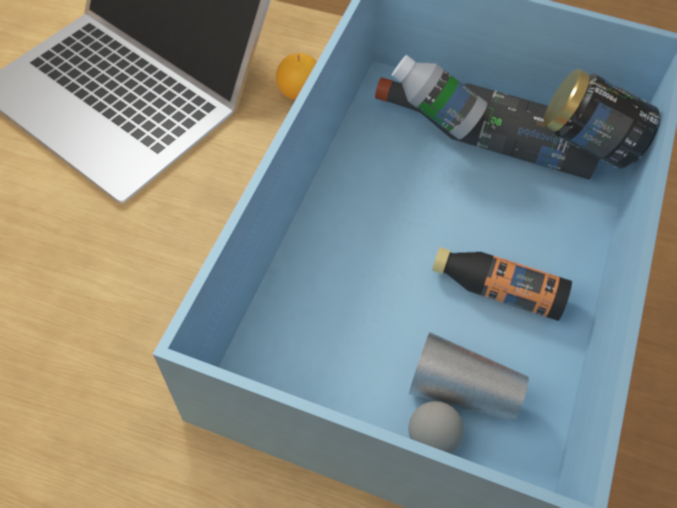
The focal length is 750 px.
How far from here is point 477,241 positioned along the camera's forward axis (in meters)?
0.932

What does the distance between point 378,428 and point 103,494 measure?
0.320 metres

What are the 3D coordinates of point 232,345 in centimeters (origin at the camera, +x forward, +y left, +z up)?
(84.9, 12.1, -10.4)

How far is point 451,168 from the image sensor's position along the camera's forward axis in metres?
0.993

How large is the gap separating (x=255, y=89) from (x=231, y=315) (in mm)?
392

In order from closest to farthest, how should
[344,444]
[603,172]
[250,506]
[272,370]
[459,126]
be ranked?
1. [344,444]
2. [250,506]
3. [272,370]
4. [459,126]
5. [603,172]

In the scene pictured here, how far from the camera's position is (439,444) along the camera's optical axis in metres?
0.746

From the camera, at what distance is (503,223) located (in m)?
0.947

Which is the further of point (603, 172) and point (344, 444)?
point (603, 172)

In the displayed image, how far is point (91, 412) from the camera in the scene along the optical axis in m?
0.808

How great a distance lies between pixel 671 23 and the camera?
2277 millimetres

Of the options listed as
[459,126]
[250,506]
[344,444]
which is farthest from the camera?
[459,126]

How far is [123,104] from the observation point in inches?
40.57

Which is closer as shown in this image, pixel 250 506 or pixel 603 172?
pixel 250 506

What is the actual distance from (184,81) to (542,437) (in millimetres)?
671

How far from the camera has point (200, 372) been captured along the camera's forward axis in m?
0.653

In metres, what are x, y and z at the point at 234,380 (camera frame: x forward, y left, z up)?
(0.649, 0.090, -0.110)

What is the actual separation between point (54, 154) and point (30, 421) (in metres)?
0.365

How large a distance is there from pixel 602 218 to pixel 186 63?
600 mm

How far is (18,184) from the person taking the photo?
97.0cm

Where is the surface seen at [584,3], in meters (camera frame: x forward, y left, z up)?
(2.316, -0.761, 0.774)

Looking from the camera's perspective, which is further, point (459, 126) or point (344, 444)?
point (459, 126)

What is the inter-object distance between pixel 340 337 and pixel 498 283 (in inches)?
7.47
